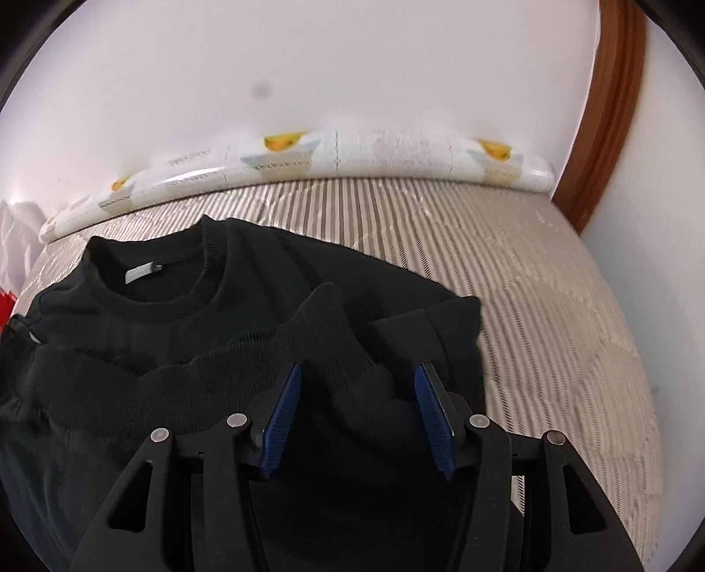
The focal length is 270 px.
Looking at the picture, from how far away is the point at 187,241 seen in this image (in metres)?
0.18

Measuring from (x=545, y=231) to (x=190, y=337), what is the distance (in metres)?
0.34

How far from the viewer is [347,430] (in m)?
0.11

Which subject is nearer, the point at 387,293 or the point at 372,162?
the point at 387,293

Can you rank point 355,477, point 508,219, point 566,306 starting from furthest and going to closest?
1. point 508,219
2. point 566,306
3. point 355,477

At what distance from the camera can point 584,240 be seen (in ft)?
1.08

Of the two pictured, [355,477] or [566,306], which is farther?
[566,306]

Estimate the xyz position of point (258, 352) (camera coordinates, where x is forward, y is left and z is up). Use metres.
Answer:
(0.124, 0.048, -0.026)

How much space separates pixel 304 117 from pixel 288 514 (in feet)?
1.12

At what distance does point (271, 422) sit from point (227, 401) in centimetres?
5.2

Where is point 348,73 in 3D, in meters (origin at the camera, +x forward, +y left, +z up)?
(0.218, 0.010, 0.240)

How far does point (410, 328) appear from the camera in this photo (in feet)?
0.46

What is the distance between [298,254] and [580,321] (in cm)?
23.1

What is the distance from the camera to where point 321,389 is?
4.62 inches

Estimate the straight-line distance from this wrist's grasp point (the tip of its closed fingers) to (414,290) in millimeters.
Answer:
69

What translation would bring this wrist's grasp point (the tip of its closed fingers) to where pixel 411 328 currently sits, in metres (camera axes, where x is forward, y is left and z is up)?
(0.010, -0.027, 0.021)

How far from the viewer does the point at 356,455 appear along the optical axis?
107 millimetres

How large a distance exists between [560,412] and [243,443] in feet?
0.59

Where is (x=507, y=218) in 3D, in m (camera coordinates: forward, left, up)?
(0.247, -0.158, 0.084)

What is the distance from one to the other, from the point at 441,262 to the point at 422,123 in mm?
190

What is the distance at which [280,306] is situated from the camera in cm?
15.6

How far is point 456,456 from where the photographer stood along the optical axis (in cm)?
6.6

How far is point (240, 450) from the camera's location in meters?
0.07

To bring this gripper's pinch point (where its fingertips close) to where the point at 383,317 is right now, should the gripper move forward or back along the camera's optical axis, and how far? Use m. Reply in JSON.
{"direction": "forward", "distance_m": 0.031}

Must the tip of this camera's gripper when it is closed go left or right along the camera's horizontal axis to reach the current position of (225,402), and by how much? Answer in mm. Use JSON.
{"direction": "left", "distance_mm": 64}

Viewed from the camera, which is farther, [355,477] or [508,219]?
[508,219]

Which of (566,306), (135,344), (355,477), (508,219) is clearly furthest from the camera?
(508,219)
